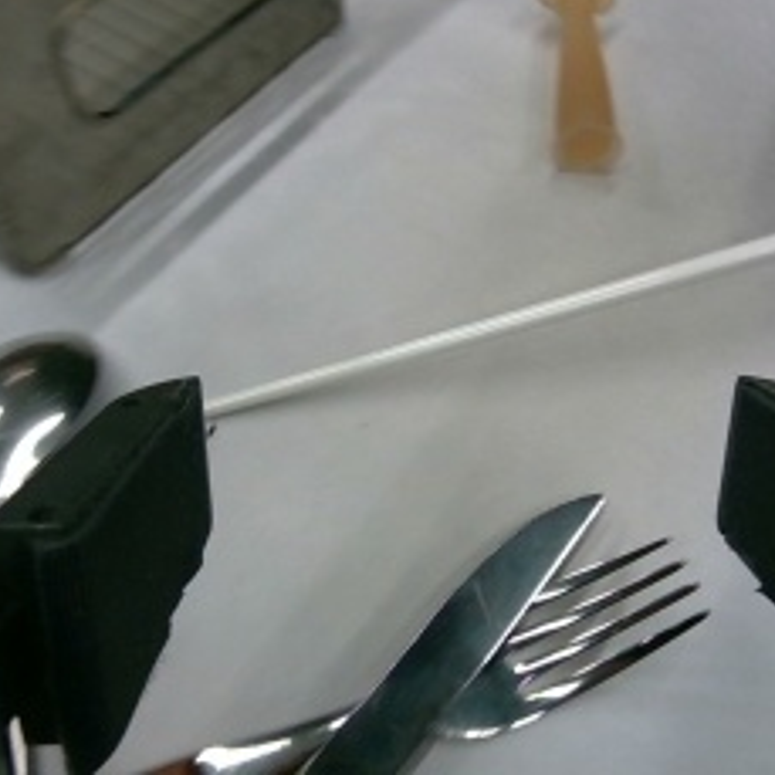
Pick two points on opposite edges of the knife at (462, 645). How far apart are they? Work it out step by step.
Actual span ≈ 1.3 cm
Edges: (434, 621), (483, 662)
Span in the image = √((483 - 434)² + (662 - 621)²) = 64 px
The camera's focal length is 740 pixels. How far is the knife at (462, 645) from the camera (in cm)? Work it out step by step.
Depth = focal length × actual span / span in the image = 740 × 1.3 / 64 = 15.0 cm
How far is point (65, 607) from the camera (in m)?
0.065
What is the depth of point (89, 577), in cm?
6.6
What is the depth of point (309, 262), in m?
0.212
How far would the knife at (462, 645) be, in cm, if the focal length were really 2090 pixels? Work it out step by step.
Depth = focal length × actual span / span in the image = 2090 × 1.3 / 64 = 42.5 cm
